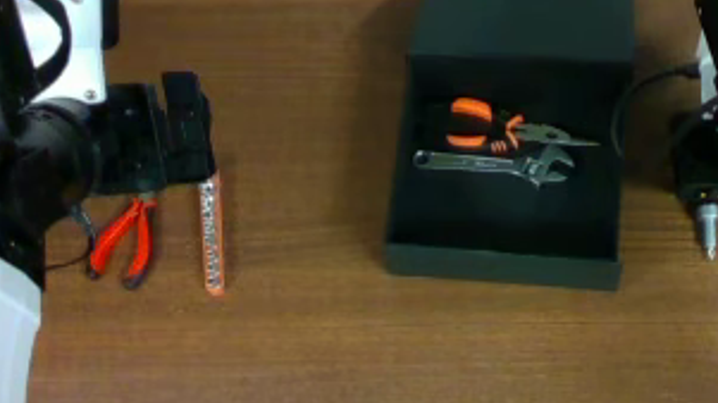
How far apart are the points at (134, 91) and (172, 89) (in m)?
0.030
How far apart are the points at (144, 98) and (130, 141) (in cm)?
2.8
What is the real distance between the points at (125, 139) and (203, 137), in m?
0.045
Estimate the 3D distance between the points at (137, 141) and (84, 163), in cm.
5.0
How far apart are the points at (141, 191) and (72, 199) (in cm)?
5.7
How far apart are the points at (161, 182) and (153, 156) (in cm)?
1.6
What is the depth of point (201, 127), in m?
0.656
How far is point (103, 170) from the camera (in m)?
0.621
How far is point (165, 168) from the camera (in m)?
0.646
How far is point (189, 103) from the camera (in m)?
0.659
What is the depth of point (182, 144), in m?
0.659
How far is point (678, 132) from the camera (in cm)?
88.1
